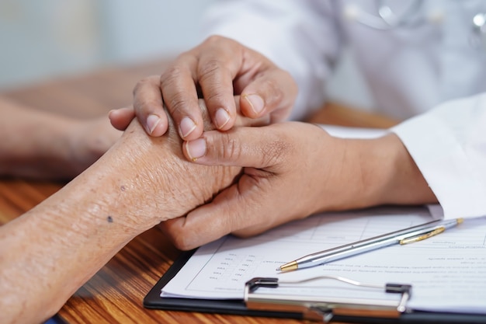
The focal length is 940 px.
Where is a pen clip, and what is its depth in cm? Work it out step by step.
Location: (421, 236)
Edges: (400, 243), (445, 228)
Apparent span = √((445 − 400)² + (243 − 228)²) = 47 px
Physical span ≈ 3.2 cm
Depth = focal length × physical span / apparent span = 940 × 3.2 / 47 = 64.0 cm
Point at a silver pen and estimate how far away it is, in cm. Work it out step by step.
Location: (372, 245)
Edges: (277, 270), (462, 220)
Apparent span = √((462 − 277)² + (270 − 220)²) = 192 px
Physical span ≈ 12.8 cm
Depth = focal length × physical span / apparent span = 940 × 12.8 / 192 = 62.7 cm
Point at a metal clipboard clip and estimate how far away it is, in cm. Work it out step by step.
Location: (324, 302)
Edges: (244, 297), (405, 304)
Apparent span = √((405 − 244)² + (304 − 297)²) = 161 px
Physical span ≈ 9.7 cm
Depth = focal length × physical span / apparent span = 940 × 9.7 / 161 = 56.6 cm
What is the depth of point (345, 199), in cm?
68.7
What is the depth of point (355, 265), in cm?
61.3
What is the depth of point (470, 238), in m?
0.640
